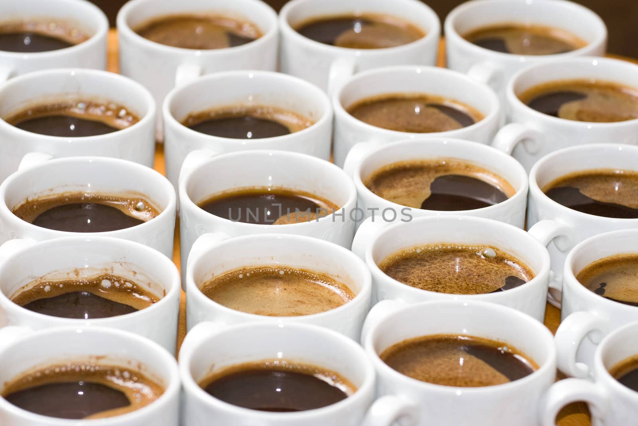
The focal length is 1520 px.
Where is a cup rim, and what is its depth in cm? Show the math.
Location: (271, 415)
Edge pixels: (181, 377), (375, 373)
Apparent size = √((375 − 181)² + (377 − 373)²) = 194 px
True size ≈ 6.9 cm
Distance from the camera = focal length × true size ÷ apparent size = 1520 × 6.9 ÷ 194 = 54.1 cm
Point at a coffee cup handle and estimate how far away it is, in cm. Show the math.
Location: (575, 339)
Edge pixels: (564, 372), (590, 312)
Apparent size = √((590 − 564)² + (372 − 312)²) = 65 px
True size ≈ 2.5 cm
Distance from the camera = focal length × true size ÷ apparent size = 1520 × 2.5 ÷ 65 = 58.5 cm
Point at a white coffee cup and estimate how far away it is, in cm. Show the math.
Location: (453, 233)
Edge pixels: (352, 244), (547, 271)
Apparent size = √((547 − 352)² + (271 − 244)²) = 197 px
True size ≈ 8.3 cm
Distance from the camera = focal length × true size ÷ apparent size = 1520 × 8.3 ÷ 197 = 64.0 cm
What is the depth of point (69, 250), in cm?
61.4
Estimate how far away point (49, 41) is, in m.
0.833
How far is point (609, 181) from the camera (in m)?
0.714
